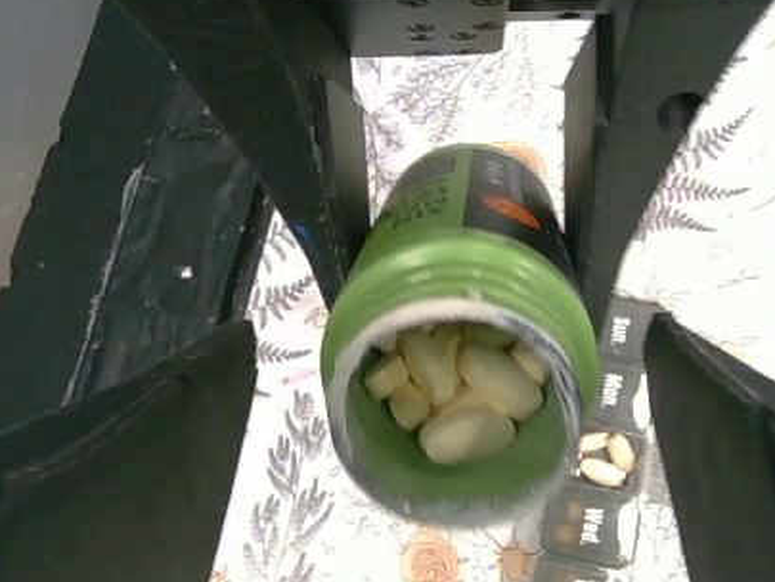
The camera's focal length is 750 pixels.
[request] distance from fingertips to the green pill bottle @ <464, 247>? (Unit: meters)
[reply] 0.031
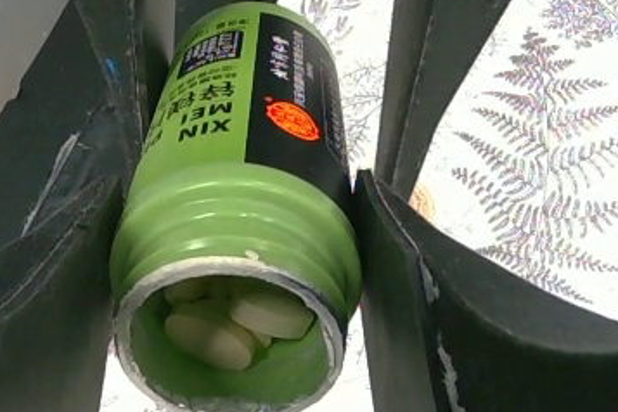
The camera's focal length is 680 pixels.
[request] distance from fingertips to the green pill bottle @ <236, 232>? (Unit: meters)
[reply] 0.037
